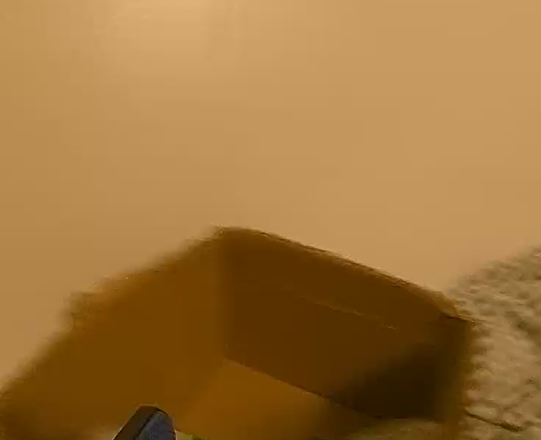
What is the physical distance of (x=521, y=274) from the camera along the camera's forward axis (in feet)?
1.768

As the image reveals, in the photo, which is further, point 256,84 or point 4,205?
point 256,84

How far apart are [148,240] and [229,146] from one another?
0.372 feet

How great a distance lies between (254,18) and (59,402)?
348mm

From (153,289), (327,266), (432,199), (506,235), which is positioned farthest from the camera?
(506,235)

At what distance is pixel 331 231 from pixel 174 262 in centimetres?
22.9

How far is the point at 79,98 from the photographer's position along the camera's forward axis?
13.50 inches

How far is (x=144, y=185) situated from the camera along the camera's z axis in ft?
1.279

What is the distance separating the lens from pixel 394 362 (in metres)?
0.353

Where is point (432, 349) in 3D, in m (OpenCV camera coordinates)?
(0.129, 0.104, 0.335)

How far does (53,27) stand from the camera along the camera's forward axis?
315mm

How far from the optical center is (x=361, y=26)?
442mm

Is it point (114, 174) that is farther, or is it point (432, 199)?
point (432, 199)

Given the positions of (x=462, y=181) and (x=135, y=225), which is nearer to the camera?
(x=135, y=225)

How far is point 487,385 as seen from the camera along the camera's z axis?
16.93 inches

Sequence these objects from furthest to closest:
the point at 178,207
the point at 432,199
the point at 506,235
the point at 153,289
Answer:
the point at 506,235
the point at 432,199
the point at 178,207
the point at 153,289

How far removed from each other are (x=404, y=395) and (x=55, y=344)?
28.7cm

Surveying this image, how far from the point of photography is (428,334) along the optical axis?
33.3cm

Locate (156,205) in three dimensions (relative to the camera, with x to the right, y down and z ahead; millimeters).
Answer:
(-104, -14, 400)

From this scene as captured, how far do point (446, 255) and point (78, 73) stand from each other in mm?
516

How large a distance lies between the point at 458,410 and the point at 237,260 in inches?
8.48

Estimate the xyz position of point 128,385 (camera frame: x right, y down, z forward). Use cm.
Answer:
(-10.3, 10.9, 28.7)

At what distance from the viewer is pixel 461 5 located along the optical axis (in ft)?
1.612
